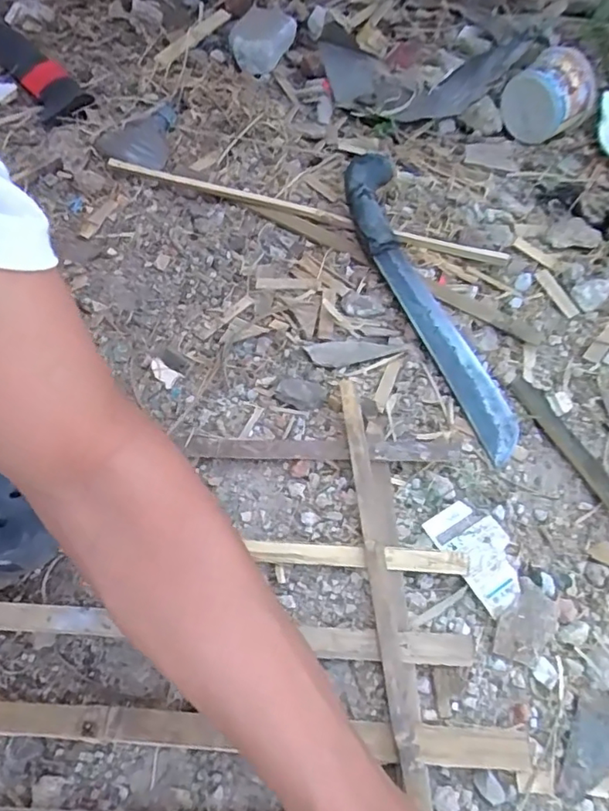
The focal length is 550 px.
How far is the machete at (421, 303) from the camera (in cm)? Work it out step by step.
Edge pixels: (355, 158), (504, 466)
Real size ≈ 35.7 cm
Size in pixels = √((504 − 355)² + (466 − 158)²) = 342 px
Distance from the camera = focal length × real size / size in pixels = 550 × 35.7 / 342 = 57.4 cm
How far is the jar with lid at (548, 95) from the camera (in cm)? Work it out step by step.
Edge pixels: (508, 133), (589, 62)
Real size ≈ 14.6 cm
Size in pixels = √((589 − 508)² + (133 − 62)²) = 108 px
Distance from the camera = focal length × real size / size in pixels = 550 × 14.6 / 108 = 74.4 cm
